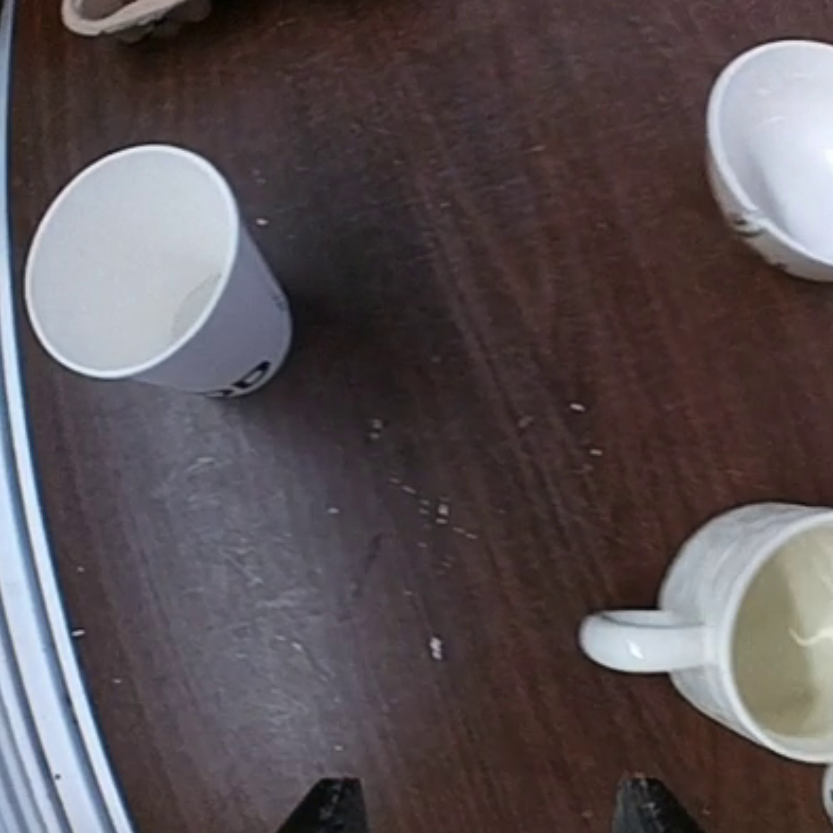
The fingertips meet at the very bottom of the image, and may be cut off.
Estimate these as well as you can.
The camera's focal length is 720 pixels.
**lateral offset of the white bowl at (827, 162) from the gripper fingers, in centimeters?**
Lining my fingers up with the white bowl takes a sideways move of 17.4 cm right.

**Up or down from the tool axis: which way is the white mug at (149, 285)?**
In the gripper's frame, the vertical direction toward the white mug at (149, 285) is up.

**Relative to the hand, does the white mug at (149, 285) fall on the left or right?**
In this image, the white mug at (149, 285) sits on the gripper's left.

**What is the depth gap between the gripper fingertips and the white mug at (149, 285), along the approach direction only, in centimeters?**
In the gripper's forward direction, the gap from the tips to the white mug at (149, 285) measures 23.6 cm.

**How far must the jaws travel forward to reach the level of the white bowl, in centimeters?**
Projected onto the approach axis, the distance from the fingertips to the white bowl comes to 28.2 cm.

